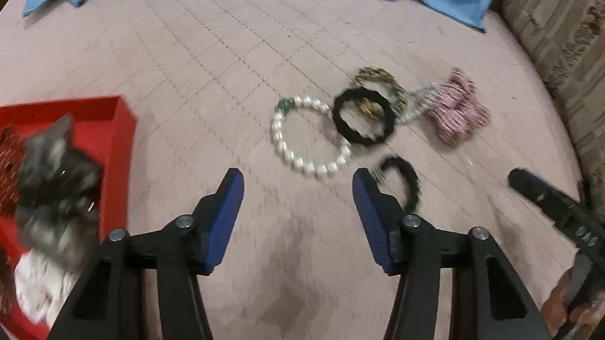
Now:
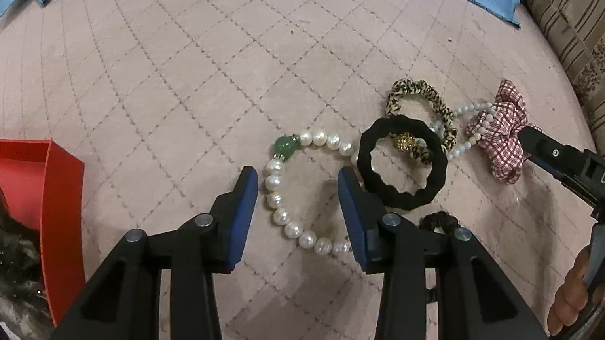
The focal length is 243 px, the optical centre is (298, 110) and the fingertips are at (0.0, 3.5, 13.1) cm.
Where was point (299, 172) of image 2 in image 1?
[293, 121]
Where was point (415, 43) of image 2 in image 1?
[380, 44]
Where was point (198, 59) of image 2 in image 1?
[224, 52]
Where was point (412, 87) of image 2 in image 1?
[372, 72]
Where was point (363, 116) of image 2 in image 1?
[337, 90]
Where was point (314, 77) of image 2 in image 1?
[303, 65]
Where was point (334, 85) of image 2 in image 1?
[317, 71]
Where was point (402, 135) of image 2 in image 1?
[363, 101]
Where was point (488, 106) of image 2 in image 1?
[432, 85]
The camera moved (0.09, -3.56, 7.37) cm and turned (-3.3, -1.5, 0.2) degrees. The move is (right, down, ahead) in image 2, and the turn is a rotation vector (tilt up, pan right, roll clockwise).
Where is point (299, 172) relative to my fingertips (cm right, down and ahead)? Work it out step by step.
Match in image 1: (293, 121)
Lens distortion: small
Without the rotation = (293, 121) rotated by (3.3, 1.5, -0.2) degrees = (299, 107)
Parallax in y = 107 − 172 = -65 px
Pixels from centre = 107 − 110 = -3 px
Depth = (focal length × move down − pixels from centre × move ahead) ÷ parallax = (243 × (-3.56) − (-3) × 7.37) ÷ (-65) = (-865.08 − (-22.11)) ÷ (-65) = -842.97 ÷ (-65) = 13.0 cm
Right of the camera = (x − centre x) × depth ÷ focal length = (299 − 298) × 13.0 ÷ 243 = 0.1 cm
Down from the camera = (y − centre y) × depth ÷ focal length = (172 − 110) × 13.0 ÷ 243 = 3.3 cm
Offset = (right, down, depth) − fingertips = (0.1, 3.3, 13.0) − (0.0, 3.5, 13.1) = (0.1, -0.2, -0.1) cm
Between the fingers? yes
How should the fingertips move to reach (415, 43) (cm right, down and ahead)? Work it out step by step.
Match in image 1: (380, 44)
Lens distortion: too large to triangulate
Depth ≈ 19.4 cm
Right of the camera ≈ 10.4 cm
Down from the camera ≈ -6.0 cm
Offset = (right, down, depth) − fingertips = (10.4, -6.0, 19.4) − (0.0, 3.5, 13.1) = (10.4, -9.5, 6.3) cm
Between the fingers? no
